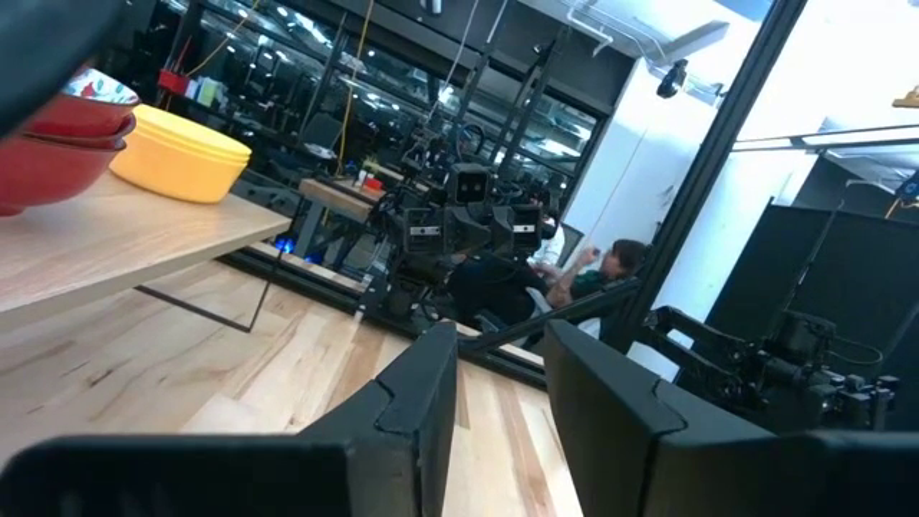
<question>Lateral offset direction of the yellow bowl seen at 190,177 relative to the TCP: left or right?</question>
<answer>My answer: left.</answer>
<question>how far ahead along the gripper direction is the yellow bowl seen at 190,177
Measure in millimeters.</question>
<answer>Close to 310 mm.</answer>
